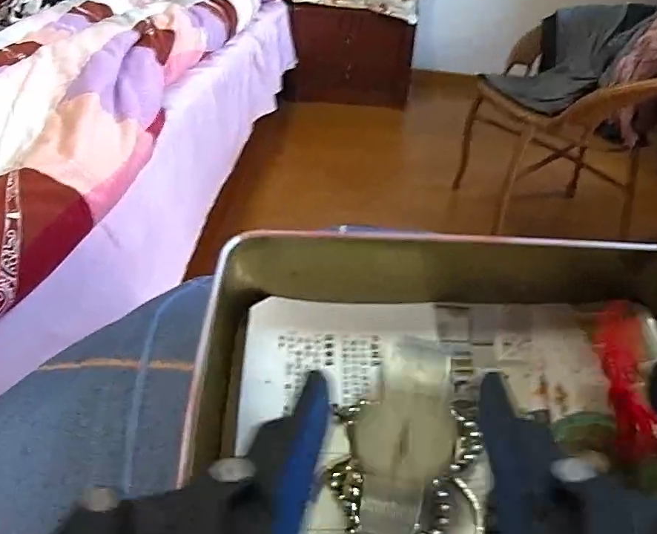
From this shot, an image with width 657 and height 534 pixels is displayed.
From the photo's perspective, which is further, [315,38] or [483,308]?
[315,38]

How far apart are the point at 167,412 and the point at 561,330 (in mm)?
176

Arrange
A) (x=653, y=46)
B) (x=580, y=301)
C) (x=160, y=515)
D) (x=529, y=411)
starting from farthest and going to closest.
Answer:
(x=653, y=46) > (x=580, y=301) > (x=529, y=411) > (x=160, y=515)

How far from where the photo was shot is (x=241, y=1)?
125.4cm

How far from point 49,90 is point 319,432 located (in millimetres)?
694

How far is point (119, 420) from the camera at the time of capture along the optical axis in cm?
16.0

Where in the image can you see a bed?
(6,150)

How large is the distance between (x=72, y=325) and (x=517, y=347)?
51.3 centimetres

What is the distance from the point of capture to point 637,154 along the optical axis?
0.937 meters

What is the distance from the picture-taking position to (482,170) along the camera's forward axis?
1510 mm

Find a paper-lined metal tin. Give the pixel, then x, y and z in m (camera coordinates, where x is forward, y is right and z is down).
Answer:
[451,258], at (0.180, 0.050, -0.003)

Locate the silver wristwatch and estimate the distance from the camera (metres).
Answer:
(395, 476), 0.117 metres

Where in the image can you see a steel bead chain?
(441, 507)

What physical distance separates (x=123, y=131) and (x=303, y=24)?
4.467 feet

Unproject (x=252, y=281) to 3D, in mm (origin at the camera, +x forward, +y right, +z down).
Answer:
(186, -31, 6)

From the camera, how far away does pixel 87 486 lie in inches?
5.47

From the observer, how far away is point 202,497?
0.073 metres

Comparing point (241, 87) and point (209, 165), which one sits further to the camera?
point (241, 87)

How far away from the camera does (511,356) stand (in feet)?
0.598

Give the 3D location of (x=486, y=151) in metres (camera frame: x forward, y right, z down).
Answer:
(1.617, 0.594, -0.445)

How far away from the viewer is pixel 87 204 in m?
0.484
